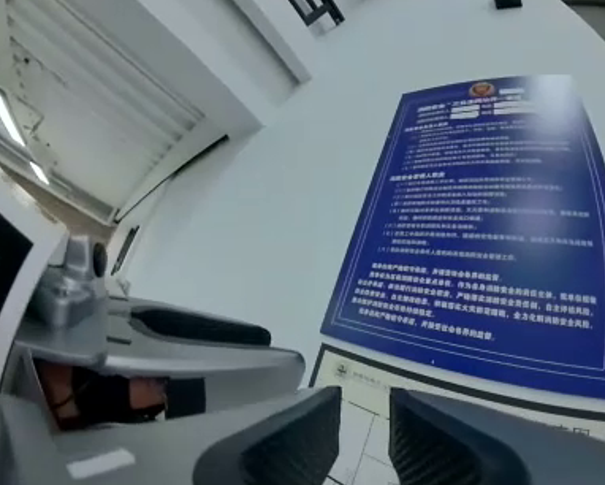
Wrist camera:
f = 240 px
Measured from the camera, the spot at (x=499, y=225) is 18 cm away.
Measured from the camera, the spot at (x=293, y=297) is 33 cm away.
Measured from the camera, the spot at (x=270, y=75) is 91 cm away.
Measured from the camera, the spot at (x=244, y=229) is 55 cm away.
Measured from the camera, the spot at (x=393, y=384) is 19 cm away.
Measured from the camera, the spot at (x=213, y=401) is 9 cm away.
